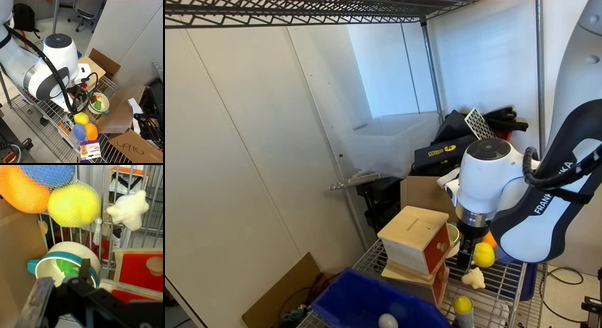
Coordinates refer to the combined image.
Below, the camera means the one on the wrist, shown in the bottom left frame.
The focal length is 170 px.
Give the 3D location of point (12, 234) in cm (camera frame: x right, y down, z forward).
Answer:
(-11.9, -2.1, 31.2)

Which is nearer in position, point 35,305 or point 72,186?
point 35,305

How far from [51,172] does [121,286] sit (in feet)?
0.556

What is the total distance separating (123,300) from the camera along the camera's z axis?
0.200 meters

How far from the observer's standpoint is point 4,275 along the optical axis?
32.8 cm

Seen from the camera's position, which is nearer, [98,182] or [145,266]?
[145,266]

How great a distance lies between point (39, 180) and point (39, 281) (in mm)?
156

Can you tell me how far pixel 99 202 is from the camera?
25.0 cm

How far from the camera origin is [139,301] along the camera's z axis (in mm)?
93

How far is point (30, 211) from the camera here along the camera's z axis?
0.896 ft

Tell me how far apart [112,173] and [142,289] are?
1.645 ft

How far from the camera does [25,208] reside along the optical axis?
10.51 inches

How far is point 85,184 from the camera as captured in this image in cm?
24.3

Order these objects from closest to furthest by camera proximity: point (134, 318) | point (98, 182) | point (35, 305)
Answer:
1. point (134, 318)
2. point (35, 305)
3. point (98, 182)

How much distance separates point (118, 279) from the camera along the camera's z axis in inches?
10.22

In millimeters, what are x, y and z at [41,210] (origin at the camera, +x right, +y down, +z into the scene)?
(-61, -56, 273)

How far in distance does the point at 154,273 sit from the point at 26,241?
243 mm
